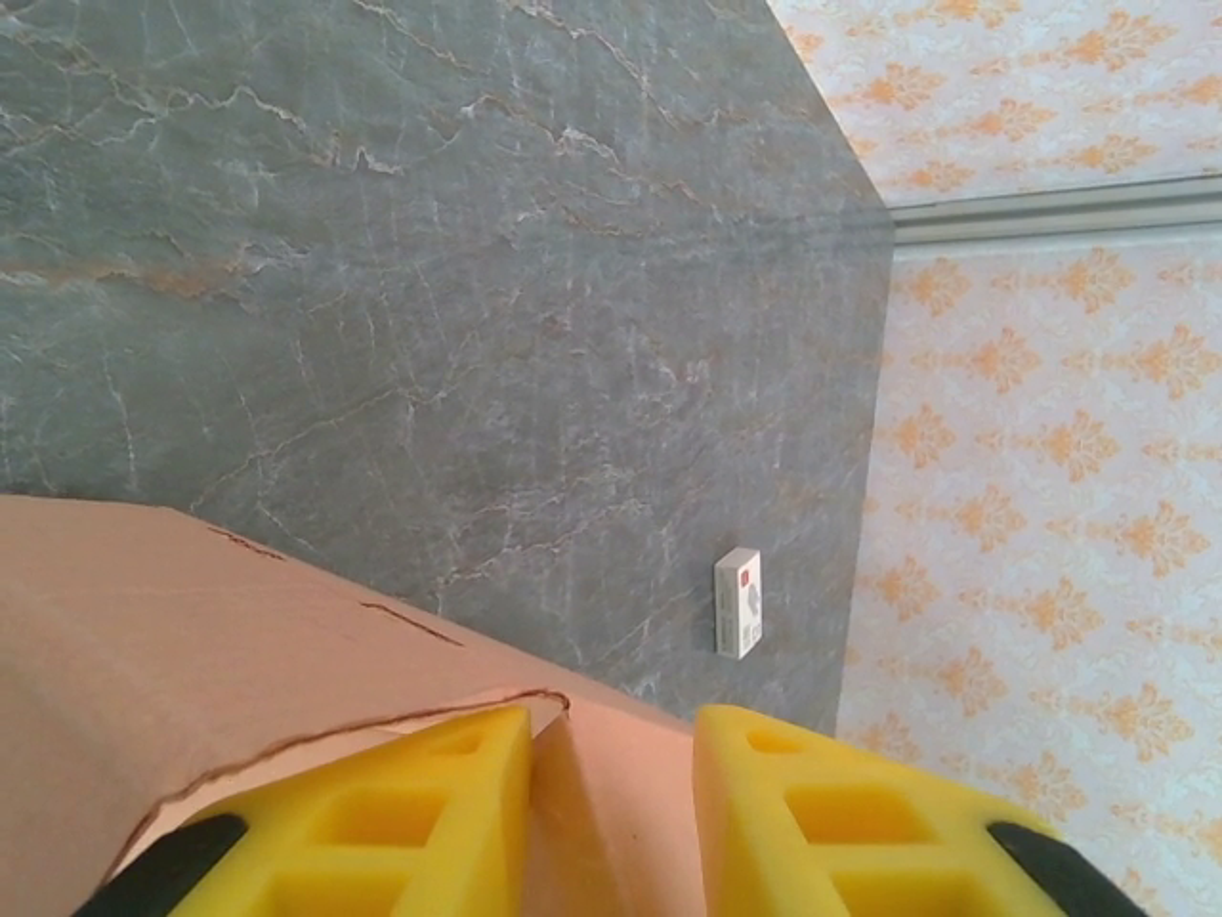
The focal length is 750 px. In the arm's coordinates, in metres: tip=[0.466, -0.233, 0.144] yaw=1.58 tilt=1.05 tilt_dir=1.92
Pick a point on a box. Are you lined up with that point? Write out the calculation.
Box: at (184, 667)
Where the gripper would land if lowered straight down: (588, 731)
Offset right in the picture ≈ -0.033 m
Offset up in the picture ≈ 0.014 m
Picture right, in the arm's axes = (cos(yaw), sin(yaw)) = (cos(1.58), sin(1.58)) = (-0.009, 1.000)
Picture up, in the arm's axes = (-sin(yaw), cos(yaw)) = (-1.000, -0.009)
Move = offset right * picture right + offset up * picture up = -0.033 * (-0.009, 1.000) + 0.014 * (-1.000, -0.009) = (-0.014, -0.033) m
Target = tip + move = (0.466, -0.233) + (-0.014, -0.033) = (0.452, -0.266) m
Length of the move = sqrt((-0.014)^2 + (-0.033)^2) = 0.036 m
Lined up (within 0.02 m)? 0.036 >= 0.02, so no
